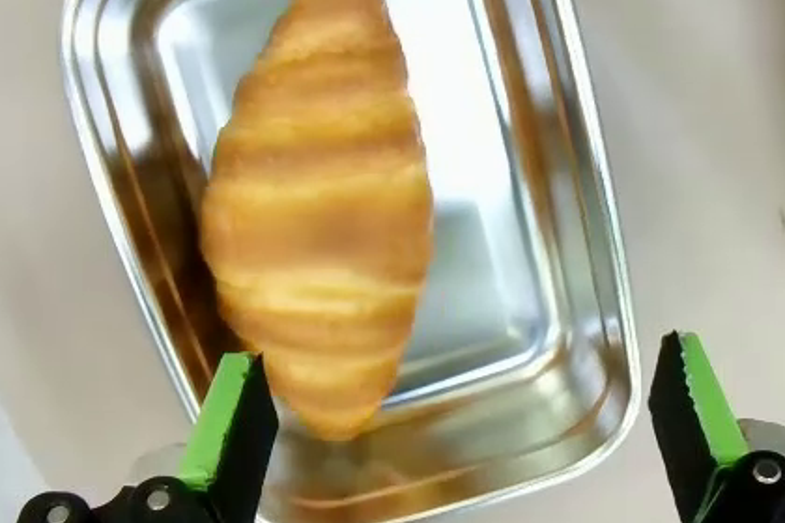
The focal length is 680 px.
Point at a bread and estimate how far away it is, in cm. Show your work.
Position in the image: (320, 193)
Endpoints: (202, 203), (432, 203)
Span in pixels = 432 - 202 = 230 px
Physical span ~ 6.5 cm
Depth = focal length * physical span / span in pixels = 680 * 6.5 / 230 = 19.2 cm
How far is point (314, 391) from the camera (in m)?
0.198
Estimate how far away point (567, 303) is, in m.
0.227
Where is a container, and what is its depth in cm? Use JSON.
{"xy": [599, 286], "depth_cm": 19.0}
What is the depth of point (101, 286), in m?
0.223
